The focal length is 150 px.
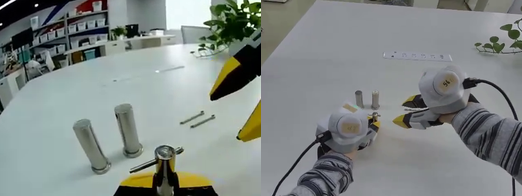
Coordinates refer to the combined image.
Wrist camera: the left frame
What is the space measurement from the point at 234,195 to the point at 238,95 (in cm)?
24.8

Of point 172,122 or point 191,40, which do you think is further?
point 191,40

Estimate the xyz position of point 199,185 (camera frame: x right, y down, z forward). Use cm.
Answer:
(4.0, 5.4, 6.9)

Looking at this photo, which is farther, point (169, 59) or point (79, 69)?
point (79, 69)

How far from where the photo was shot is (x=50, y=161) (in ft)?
0.586

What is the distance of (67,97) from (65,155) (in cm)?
23.6

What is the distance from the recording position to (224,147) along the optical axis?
0.497 ft

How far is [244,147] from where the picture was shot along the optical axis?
139 mm

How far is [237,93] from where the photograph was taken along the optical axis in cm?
27.0

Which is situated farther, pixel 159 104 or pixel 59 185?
pixel 159 104

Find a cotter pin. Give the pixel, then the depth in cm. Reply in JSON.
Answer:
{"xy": [154, 161], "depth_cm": 9.0}

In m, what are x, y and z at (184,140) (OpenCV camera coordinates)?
(0.071, 0.057, 0.179)

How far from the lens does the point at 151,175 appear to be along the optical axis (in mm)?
90

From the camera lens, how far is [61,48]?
429.9cm

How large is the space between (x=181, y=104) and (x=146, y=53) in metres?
0.654

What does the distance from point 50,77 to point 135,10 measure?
5.421 m

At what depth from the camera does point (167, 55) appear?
735mm

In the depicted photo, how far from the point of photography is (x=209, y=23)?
0.617 metres
